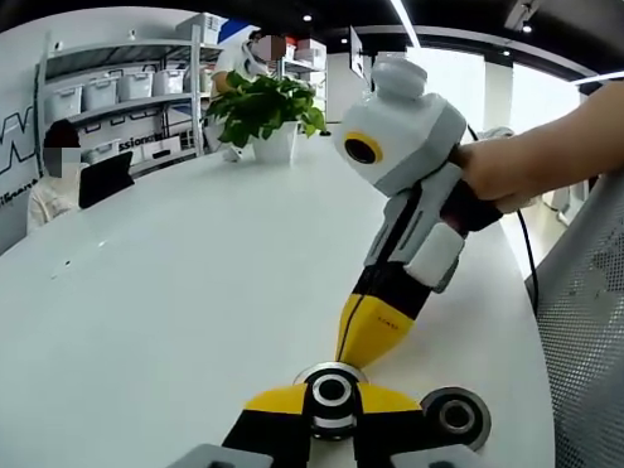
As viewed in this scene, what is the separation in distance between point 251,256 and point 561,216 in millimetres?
4095

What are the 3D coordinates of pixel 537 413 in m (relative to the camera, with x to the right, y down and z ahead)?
(0.137, 0.107, 0.090)

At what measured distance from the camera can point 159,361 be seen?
15.6 cm

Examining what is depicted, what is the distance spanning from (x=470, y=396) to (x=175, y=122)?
317.9cm

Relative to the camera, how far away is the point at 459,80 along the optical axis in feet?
14.016

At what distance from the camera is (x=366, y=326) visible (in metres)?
0.132

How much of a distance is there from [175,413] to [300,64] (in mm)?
4544

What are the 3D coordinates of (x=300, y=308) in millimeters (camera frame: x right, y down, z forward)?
(-10, 59, 206)

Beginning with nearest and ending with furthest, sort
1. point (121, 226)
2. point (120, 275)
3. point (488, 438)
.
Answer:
point (488, 438)
point (120, 275)
point (121, 226)

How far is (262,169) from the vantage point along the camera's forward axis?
2.360ft

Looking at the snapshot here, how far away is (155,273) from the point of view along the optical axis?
265 mm

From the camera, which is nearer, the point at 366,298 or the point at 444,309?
the point at 366,298

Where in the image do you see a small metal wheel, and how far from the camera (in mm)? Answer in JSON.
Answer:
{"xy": [332, 392], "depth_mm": 119}

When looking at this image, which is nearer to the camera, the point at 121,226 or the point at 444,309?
the point at 444,309

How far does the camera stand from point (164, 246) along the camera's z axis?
1.064 ft

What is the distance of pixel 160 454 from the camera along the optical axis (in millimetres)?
92

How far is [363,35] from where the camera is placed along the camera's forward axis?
4.669 meters

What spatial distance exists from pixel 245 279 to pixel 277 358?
10.2 cm
